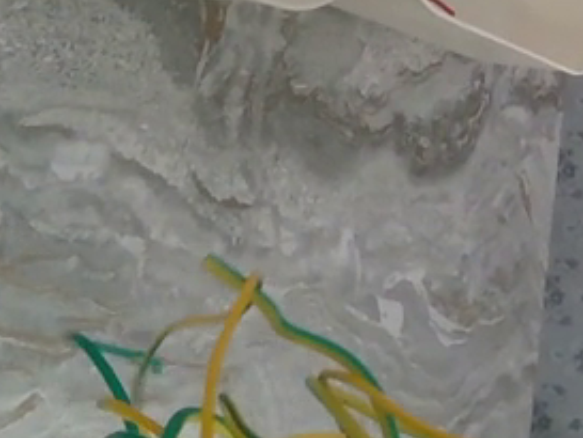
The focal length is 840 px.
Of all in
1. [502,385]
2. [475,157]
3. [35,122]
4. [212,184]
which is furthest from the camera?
[502,385]

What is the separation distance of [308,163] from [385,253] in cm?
9.1

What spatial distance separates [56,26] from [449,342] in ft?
1.137

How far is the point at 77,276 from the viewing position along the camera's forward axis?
0.334m

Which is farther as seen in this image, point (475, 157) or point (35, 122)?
point (475, 157)

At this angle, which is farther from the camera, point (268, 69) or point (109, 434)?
point (268, 69)

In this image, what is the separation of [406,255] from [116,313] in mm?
208

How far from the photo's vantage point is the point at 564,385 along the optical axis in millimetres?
737

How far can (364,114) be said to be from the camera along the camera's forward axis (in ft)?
1.489

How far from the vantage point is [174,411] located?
1.243ft

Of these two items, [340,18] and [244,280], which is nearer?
[244,280]

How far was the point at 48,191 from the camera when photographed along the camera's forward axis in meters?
0.318

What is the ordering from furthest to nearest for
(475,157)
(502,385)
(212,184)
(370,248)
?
(502,385) > (475,157) > (370,248) > (212,184)

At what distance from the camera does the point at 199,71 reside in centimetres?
36.3

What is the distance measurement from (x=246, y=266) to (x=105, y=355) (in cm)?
8.0

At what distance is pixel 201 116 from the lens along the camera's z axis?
367 millimetres

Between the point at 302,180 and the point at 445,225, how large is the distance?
0.148 meters

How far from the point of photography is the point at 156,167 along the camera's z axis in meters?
0.354

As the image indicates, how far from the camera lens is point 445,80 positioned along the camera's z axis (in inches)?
20.16

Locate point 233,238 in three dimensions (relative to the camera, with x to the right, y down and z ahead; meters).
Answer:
(-0.025, 0.008, 0.392)

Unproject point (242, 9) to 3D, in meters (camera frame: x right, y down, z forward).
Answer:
(-0.021, -0.092, 0.375)

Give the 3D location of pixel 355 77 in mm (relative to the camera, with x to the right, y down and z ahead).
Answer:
(34, -75, 443)

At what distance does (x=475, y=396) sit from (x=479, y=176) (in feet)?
0.527
